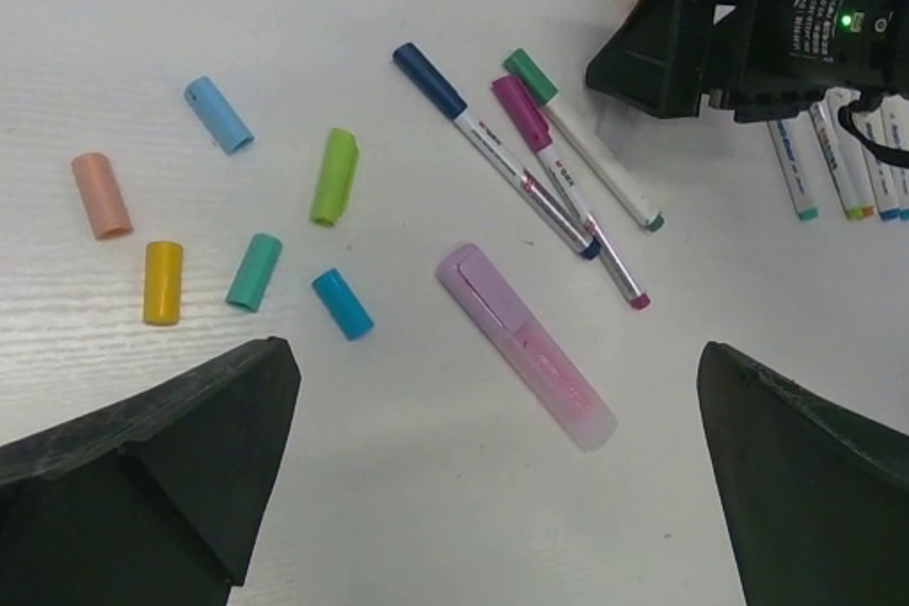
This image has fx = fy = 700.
How far into the scene is the pink highlighter, counting from the camera, in centimetres? No need to be exact. Answer: 31
the pink highlighter how wide
Use centimetres. No need to be exact. Answer: 2
Quick check: how far is the pink highlighter near (469, 278) from the lime green pen cap near (339, 159), in centimetres? No need to be exact. Answer: 8
